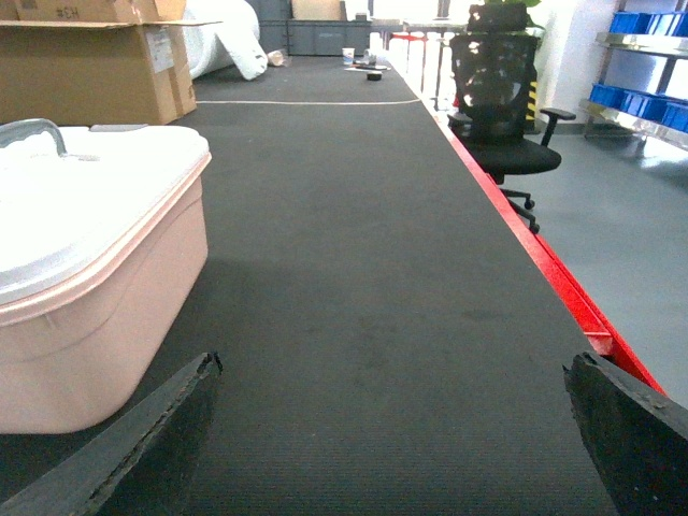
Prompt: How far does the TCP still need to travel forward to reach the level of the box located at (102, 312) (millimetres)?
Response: 156 millimetres

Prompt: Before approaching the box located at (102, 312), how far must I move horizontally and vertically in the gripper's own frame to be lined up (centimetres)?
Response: Left: 17.9 centimetres; down: 10.1 centimetres

